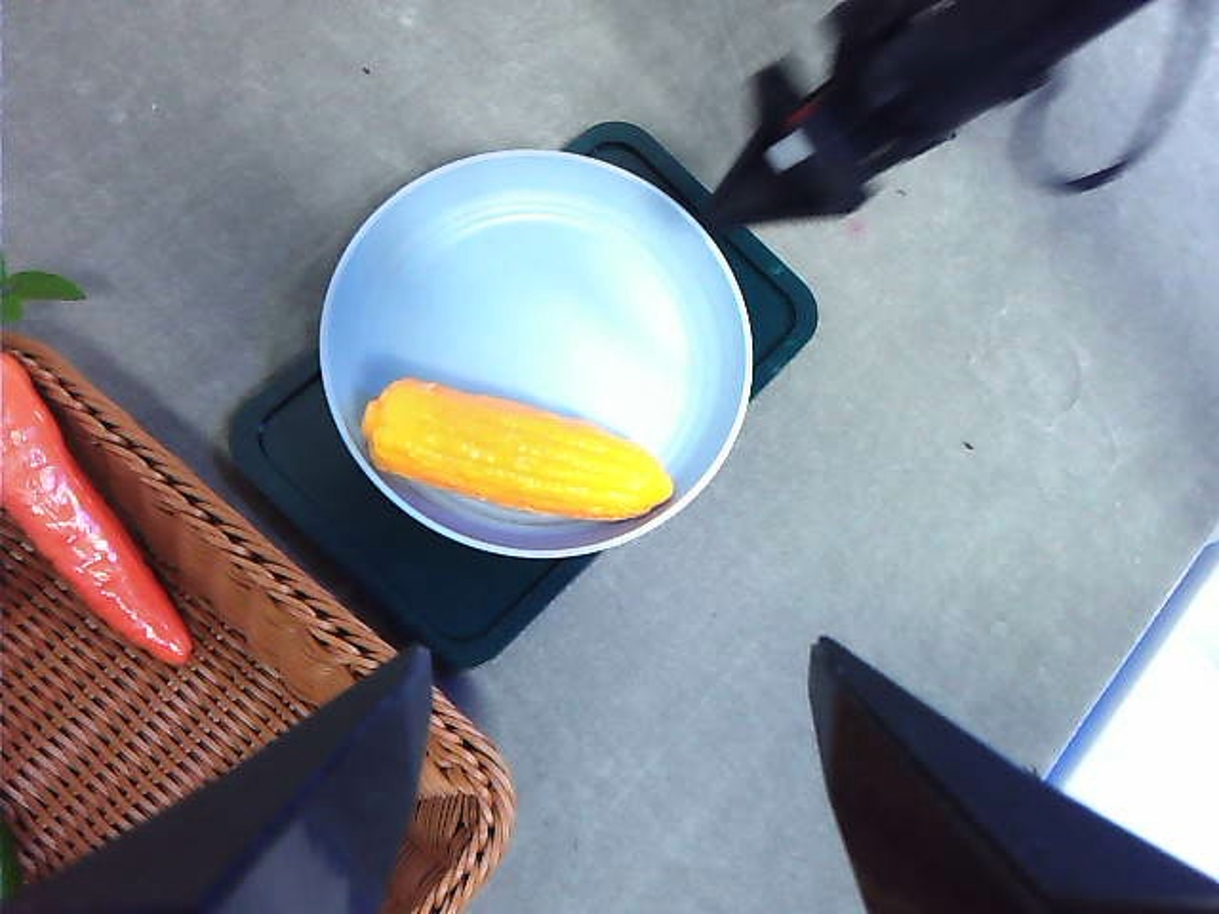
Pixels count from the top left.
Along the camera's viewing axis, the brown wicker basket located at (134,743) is 35.5 centimetres out.
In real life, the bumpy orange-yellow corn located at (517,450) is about 14.1 centimetres long.
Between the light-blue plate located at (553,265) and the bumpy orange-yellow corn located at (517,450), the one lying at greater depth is the light-blue plate.
